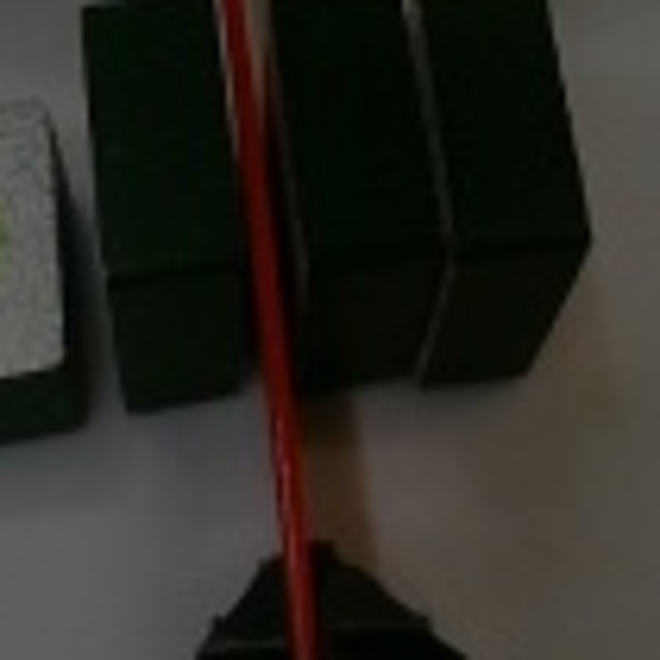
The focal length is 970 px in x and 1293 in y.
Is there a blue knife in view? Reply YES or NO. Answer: NO
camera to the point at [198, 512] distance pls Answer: The image puts the point at [198, 512] at a depth of 14.7 cm.
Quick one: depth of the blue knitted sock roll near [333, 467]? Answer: I can't tell, because I don't see any blue knitted sock roll.
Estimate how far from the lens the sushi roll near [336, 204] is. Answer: Relative to the camera, the sushi roll near [336, 204] sits at a depth of 12.5 cm.
